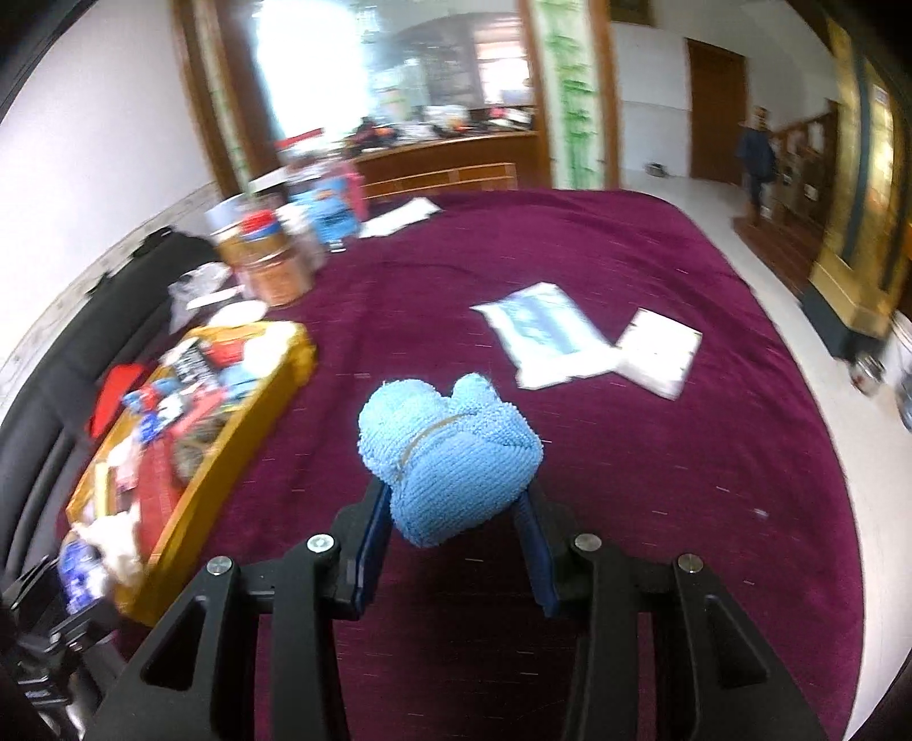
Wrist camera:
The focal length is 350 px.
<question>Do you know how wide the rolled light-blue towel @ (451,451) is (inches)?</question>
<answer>1.9in</answer>
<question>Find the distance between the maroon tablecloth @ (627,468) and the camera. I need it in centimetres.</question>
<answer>21.1cm</answer>
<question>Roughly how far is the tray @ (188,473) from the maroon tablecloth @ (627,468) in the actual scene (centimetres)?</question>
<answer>33.8cm</answer>
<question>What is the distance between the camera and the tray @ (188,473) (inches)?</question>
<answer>8.8in</answer>
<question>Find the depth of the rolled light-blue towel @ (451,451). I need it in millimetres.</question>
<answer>98mm</answer>
